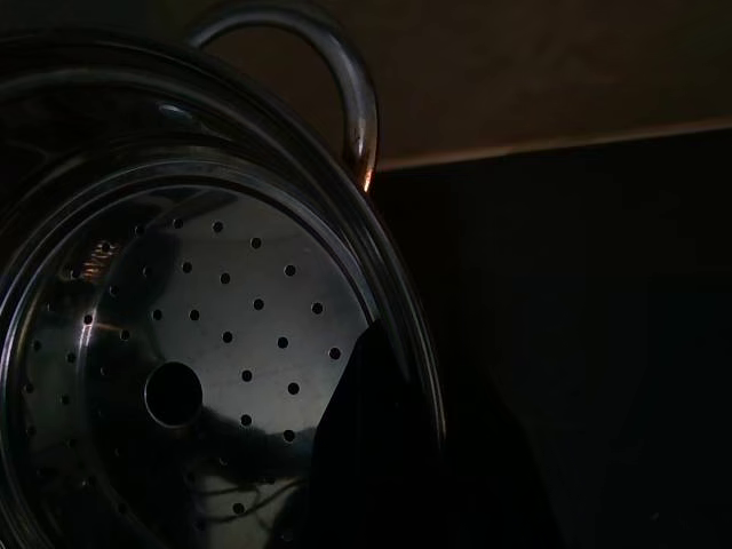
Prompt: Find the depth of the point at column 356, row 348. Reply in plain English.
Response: About 8.5 centimetres.

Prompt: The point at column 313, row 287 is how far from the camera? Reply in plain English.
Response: The point at column 313, row 287 sits about 16.4 centimetres away.

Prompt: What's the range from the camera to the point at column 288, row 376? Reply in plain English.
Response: That's 16.7 centimetres.

